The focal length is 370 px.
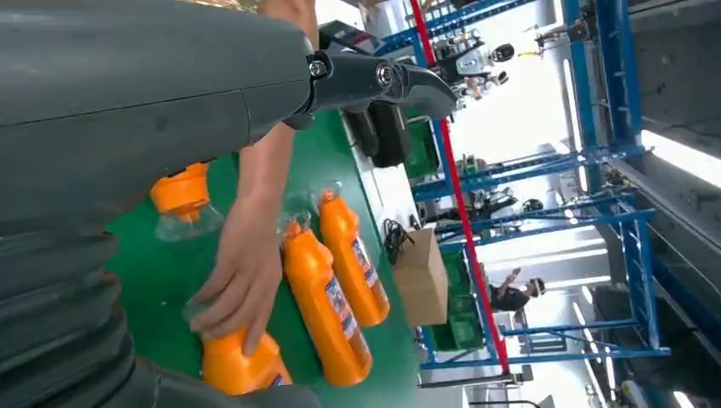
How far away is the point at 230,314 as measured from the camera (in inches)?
13.74

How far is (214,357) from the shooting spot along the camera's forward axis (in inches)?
13.87

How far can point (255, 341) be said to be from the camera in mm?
364

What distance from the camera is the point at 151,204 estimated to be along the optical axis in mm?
367

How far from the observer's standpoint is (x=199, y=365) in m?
0.37

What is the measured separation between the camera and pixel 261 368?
371 millimetres

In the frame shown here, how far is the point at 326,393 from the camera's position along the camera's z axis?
56.9 centimetres

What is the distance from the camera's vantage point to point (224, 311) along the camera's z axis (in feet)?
1.12

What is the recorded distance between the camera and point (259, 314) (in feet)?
1.20
